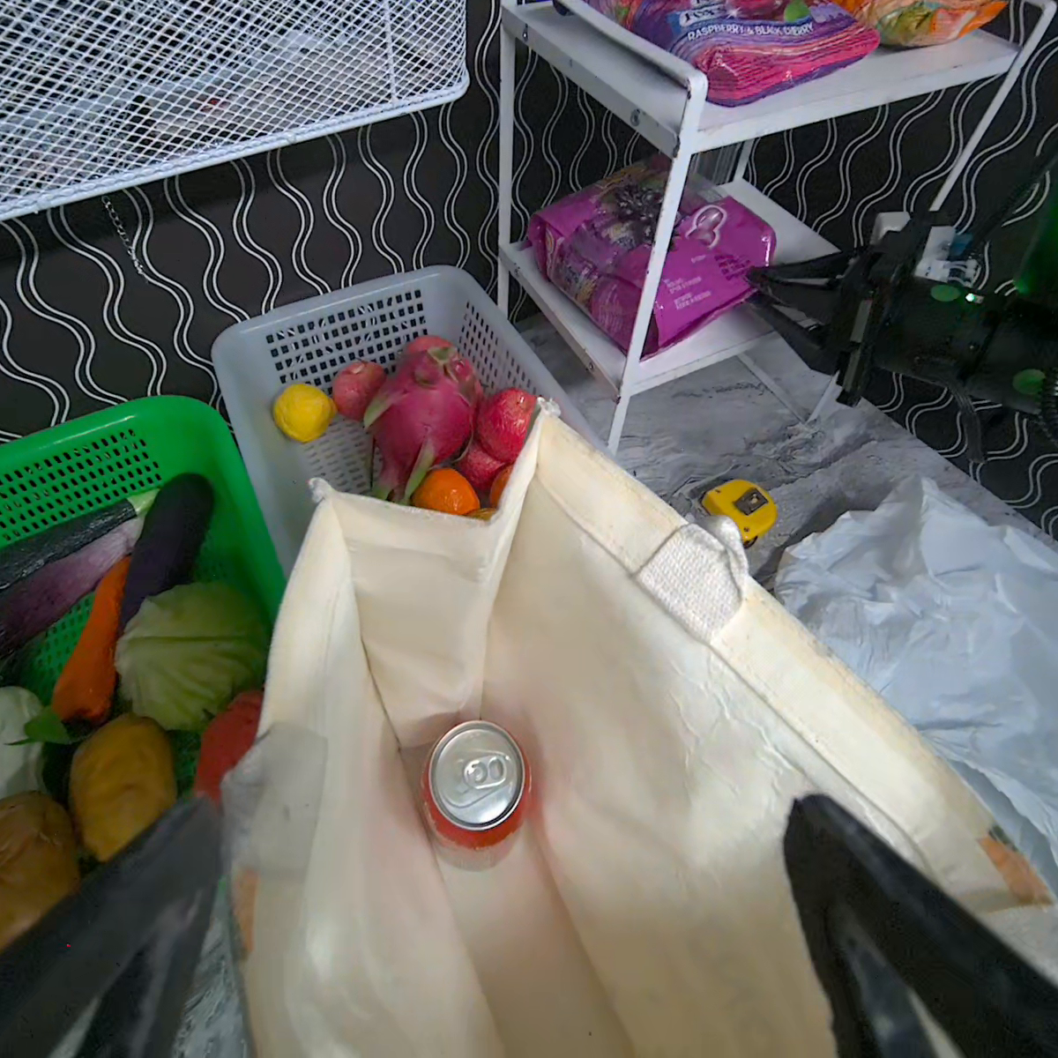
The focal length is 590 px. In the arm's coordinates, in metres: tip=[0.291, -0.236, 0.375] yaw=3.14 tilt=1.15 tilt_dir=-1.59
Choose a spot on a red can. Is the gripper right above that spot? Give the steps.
Red can: at (478, 784)
Where the gripper would land: (488, 966)
Offset right in the picture ≈ -0.007 m
Offset up in the picture ≈ 0.069 m
Picture right, in the arm's axes = (cos(yaw), sin(yaw)) = (cos(3.14), sin(3.14)) = (-1.000, 0.002)
Picture up, in the arm's axes = (-sin(yaw), cos(yaw)) = (-0.002, -1.000)
Move = offset right × picture right + offset up × picture up = -0.007 × (-1.000, 0.002) + 0.069 × (-0.002, -1.000) = (0.007, -0.069) m
Target = tip + move = (0.291, -0.236) + (0.007, -0.069) = (0.298, -0.305) m
Distance to move = √(0.007² + (-0.069)²) = 0.069 m
Lined up (within 0.02 m)? 0.069 ≥ 0.02, so no
